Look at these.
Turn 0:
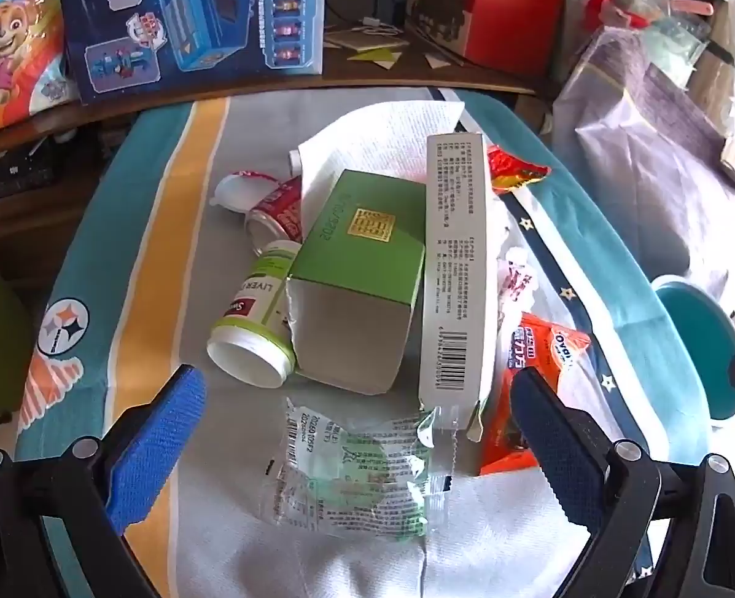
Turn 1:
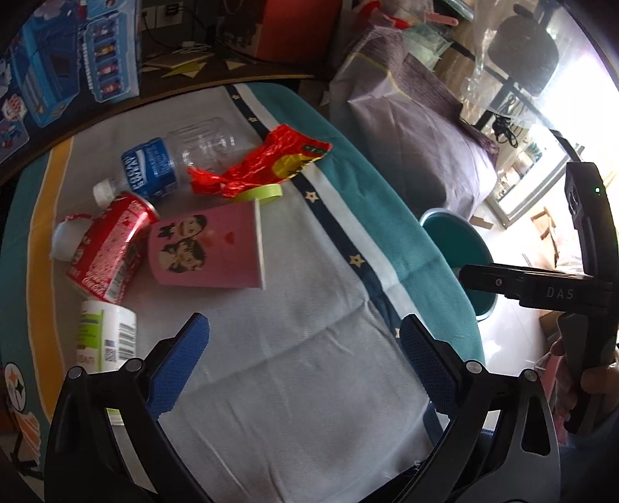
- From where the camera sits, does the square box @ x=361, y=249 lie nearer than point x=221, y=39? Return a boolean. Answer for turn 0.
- true
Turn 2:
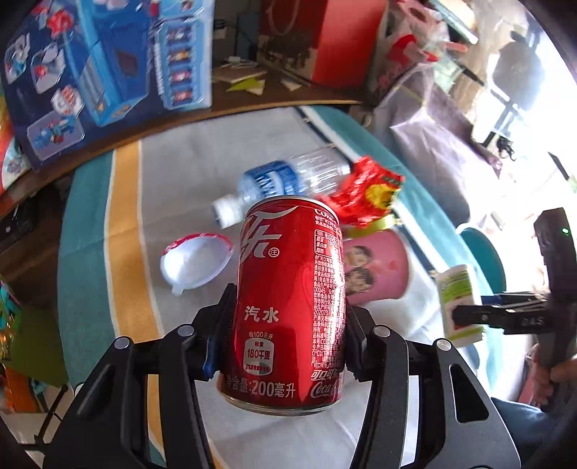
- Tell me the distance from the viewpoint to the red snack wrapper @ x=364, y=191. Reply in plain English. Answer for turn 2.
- Roughly 303 mm.
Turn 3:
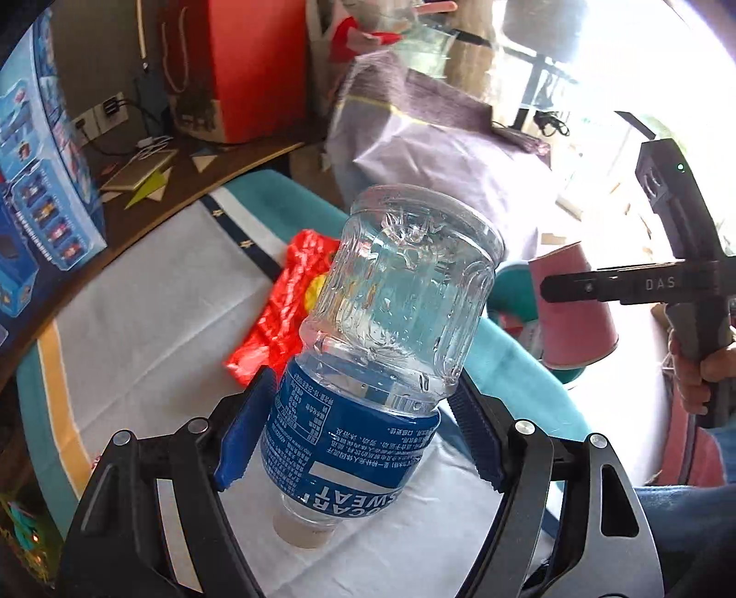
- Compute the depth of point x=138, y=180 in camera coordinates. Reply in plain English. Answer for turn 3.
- Approximately 386 mm.
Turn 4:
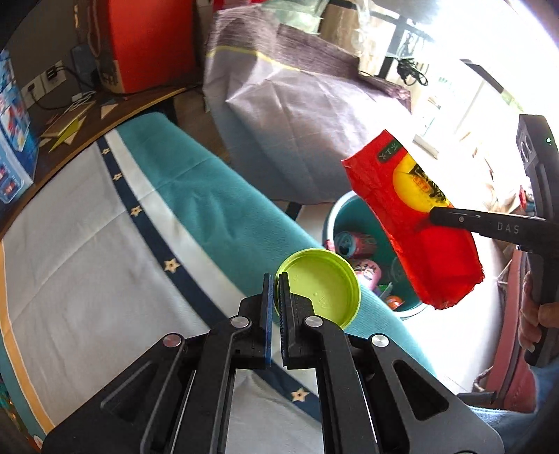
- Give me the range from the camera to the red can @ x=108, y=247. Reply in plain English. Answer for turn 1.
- The red can @ x=108, y=247 sits about 136 mm away.
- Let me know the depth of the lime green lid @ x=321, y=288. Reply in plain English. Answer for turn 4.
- Roughly 128 mm.
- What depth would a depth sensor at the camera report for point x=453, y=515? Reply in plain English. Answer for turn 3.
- I'd estimate 181 mm.
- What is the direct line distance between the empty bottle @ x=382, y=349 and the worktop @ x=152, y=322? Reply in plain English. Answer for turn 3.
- About 301 mm, straight-line.
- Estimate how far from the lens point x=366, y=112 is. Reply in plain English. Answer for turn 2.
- Point x=366, y=112 sits about 527 mm away.
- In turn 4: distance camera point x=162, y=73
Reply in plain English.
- 358 mm from the camera.
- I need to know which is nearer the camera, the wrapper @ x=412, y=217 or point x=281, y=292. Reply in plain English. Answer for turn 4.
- Point x=281, y=292 is closer.
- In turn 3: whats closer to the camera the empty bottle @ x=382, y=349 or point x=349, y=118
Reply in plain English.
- That's the empty bottle @ x=382, y=349.
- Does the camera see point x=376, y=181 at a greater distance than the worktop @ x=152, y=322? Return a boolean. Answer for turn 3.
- true
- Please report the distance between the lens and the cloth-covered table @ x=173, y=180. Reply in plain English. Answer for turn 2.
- Somewhere near 275 mm.
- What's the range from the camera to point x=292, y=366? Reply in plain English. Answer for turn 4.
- That's 64 mm.
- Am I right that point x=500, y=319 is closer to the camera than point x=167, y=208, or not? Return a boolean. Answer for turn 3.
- false
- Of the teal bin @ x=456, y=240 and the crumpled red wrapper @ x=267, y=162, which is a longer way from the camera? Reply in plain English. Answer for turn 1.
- Farther: the teal bin
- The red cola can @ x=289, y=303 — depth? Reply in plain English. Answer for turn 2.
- I'd say 77 mm.
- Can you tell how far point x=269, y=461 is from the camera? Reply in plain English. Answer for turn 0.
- I'd say 208 mm.
